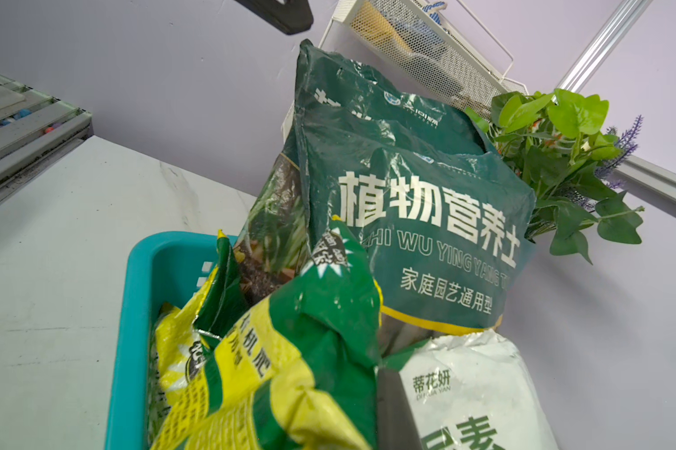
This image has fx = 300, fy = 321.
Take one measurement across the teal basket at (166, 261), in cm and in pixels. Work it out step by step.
Real size ≈ 13.2 cm
Edges: (105, 444), (182, 231)
Size in the image = √((182 − 105)² + (444 − 231)²) = 226 px
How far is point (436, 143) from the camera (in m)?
0.292
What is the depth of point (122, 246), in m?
0.314
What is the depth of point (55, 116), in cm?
40.4
